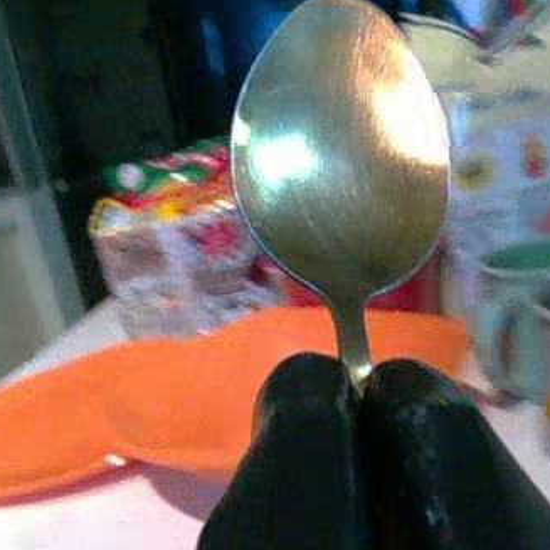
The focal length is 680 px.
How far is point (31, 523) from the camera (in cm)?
37.7
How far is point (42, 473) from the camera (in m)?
0.423
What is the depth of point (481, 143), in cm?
45.8
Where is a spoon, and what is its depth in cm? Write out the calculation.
Position in the image: (338, 150)
Endpoints: (262, 47), (422, 261)
Span in the image = √((422 - 262)² + (261 - 47)²) = 267 px
Actual span ≈ 5.1 cm
Distance from the camera = focal length · actual span / span in the image = 680 · 5.1 / 267 = 13.0 cm
